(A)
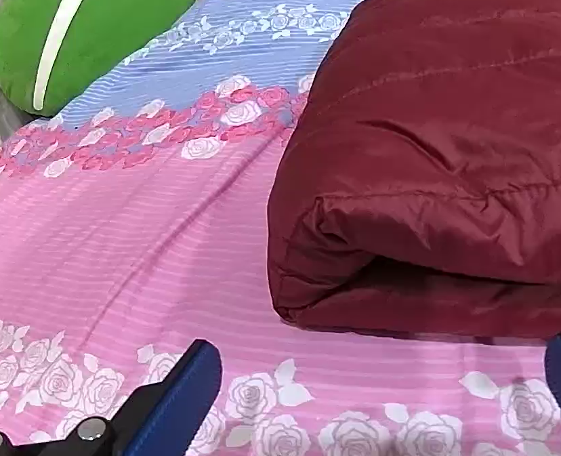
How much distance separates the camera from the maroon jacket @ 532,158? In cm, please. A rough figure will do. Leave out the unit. 12
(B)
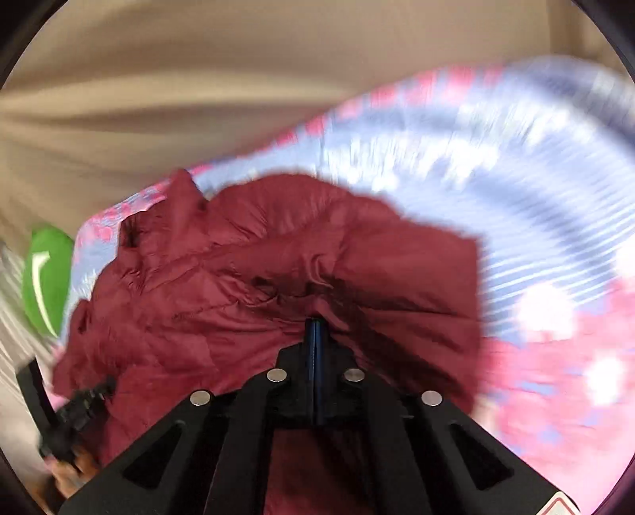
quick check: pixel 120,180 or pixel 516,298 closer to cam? pixel 516,298
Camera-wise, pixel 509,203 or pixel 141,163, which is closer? pixel 509,203
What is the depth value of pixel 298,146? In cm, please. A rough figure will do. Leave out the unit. 27
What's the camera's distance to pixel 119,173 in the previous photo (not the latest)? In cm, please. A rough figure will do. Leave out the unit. 34
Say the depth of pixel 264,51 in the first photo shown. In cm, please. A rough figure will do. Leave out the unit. 46
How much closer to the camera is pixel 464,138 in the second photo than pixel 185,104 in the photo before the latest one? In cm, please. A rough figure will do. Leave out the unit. 25
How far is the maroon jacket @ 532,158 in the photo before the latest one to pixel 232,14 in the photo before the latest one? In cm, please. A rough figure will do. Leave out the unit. 49
